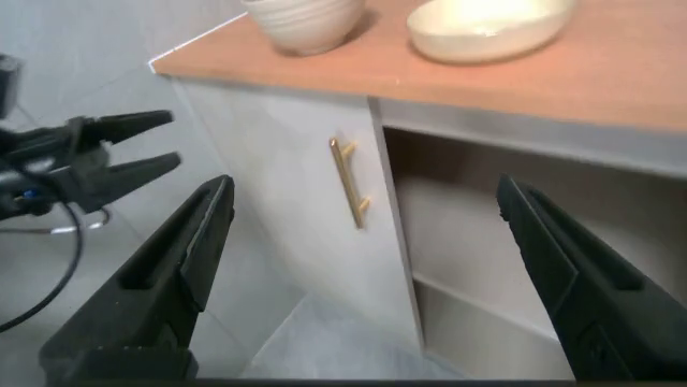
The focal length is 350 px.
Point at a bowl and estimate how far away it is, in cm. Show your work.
Location: (452, 36)
Opposite edges: (410, 31), (558, 31)
Span in pixels = 558 - 410 = 148 px
Physical span ~ 11.7 cm
Depth = focal length * physical span / span in pixels = 350 * 11.7 / 148 = 27.7 cm
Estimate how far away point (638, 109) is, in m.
0.208
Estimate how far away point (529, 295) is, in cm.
50.8
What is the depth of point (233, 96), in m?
0.514
